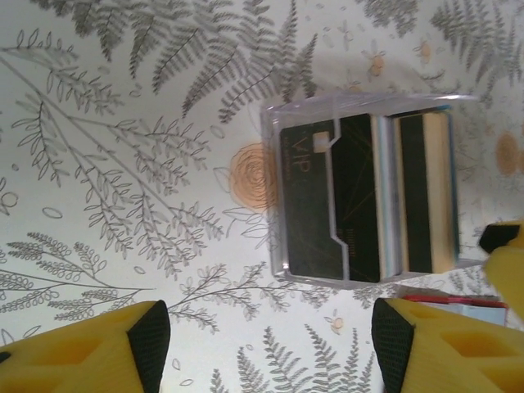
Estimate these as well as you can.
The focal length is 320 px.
How should the jaws travel relative to themselves to get to the credit cards at (360, 196)? -> Right by 4.7 centimeters / up by 0.0 centimeters / forward by 7.8 centimeters
Would the box at (281, 189) remain out ahead of the end effector after it moves 5 centimeters forward? (yes/no) -> Yes
Relative to my fingertips, how far to the side is the box at (281, 189)? -> Right by 0.8 centimeters
